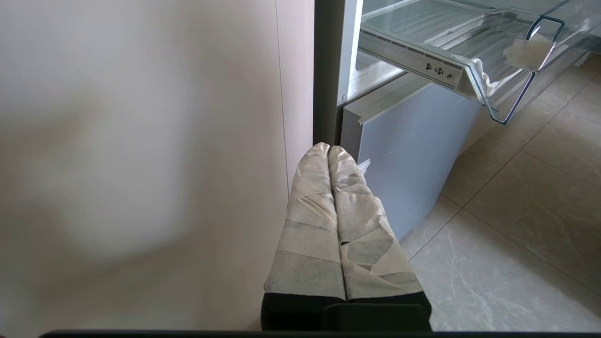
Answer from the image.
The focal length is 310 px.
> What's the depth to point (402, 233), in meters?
I'd estimate 1.188 m.
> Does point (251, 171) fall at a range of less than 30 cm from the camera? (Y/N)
N.
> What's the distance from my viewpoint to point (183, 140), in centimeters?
40.0 cm.
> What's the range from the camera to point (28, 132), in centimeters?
The depth is 28.2 cm.
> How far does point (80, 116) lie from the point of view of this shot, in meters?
Close to 0.303 m.
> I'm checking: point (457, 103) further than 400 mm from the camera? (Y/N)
Y.
